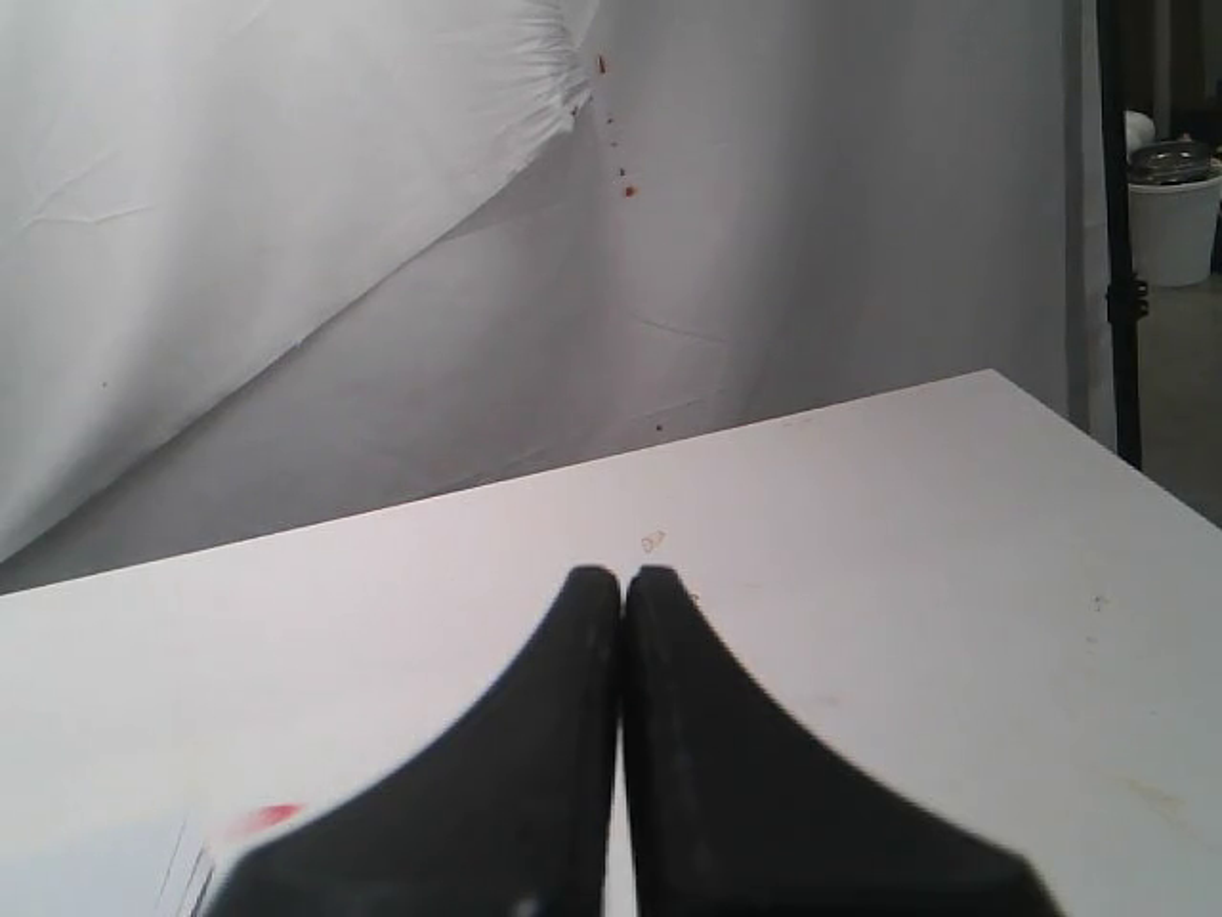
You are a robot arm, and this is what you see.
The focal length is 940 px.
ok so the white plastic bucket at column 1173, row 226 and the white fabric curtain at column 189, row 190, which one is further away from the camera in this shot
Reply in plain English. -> I think the white plastic bucket.
